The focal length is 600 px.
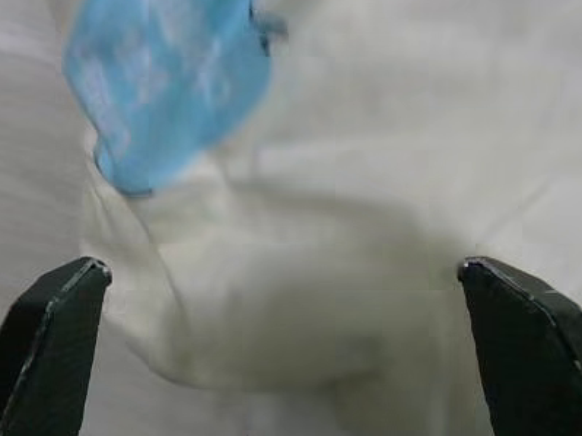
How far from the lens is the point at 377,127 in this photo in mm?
130

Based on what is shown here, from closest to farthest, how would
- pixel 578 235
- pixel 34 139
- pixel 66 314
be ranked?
pixel 66 314
pixel 578 235
pixel 34 139

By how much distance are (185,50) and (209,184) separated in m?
0.035

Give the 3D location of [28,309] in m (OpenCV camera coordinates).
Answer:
(-0.038, 0.013, 0.083)

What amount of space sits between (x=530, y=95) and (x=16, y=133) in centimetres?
51.6

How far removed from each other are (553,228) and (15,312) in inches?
3.90

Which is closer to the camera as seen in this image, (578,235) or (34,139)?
(578,235)

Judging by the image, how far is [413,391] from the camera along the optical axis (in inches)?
4.94

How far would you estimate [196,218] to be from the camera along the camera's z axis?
15.3 cm

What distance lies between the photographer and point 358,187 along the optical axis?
0.130 metres

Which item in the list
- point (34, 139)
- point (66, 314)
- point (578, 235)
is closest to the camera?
point (66, 314)

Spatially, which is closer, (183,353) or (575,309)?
(575,309)

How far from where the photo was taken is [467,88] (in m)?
0.124

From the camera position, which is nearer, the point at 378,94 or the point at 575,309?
the point at 575,309

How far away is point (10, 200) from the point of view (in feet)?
1.758

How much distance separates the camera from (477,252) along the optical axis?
0.404 feet

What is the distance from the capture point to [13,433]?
68mm

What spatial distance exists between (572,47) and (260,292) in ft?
0.276

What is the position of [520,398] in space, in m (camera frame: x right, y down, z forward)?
(0.034, 0.027, 0.091)

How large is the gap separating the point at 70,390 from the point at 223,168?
0.244ft

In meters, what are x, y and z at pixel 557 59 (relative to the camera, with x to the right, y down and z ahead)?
(0.053, -0.032, 0.122)

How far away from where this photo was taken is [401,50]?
0.417 feet

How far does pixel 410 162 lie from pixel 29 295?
78mm
